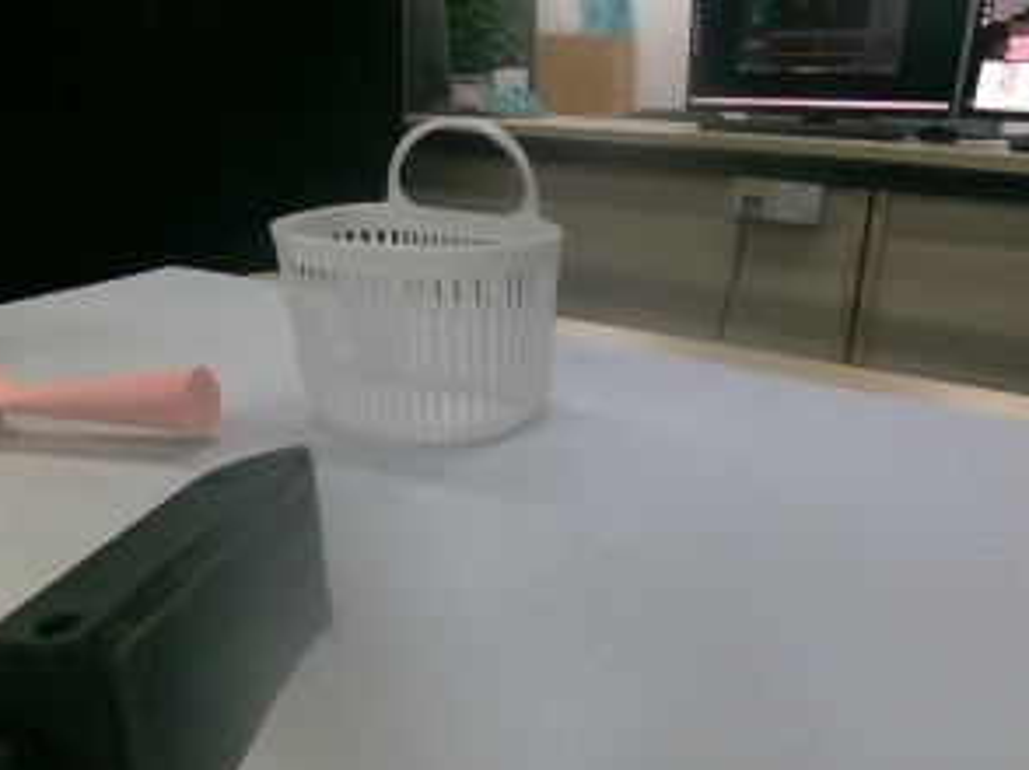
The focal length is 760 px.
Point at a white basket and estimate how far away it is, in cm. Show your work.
Location: (418, 285)
Edges: (292, 313), (559, 257)
Size in pixels = √((559 − 292)² + (313 − 257)²) = 273 px
Physical size ≈ 12.6 cm
Distance = focal length × physical size / size in pixels = 760 × 12.6 / 273 = 35.1 cm
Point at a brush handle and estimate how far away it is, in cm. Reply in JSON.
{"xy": [159, 397], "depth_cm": 33.0}
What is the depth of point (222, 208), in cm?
118.4
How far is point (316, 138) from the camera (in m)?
1.272
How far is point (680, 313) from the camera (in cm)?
164.0
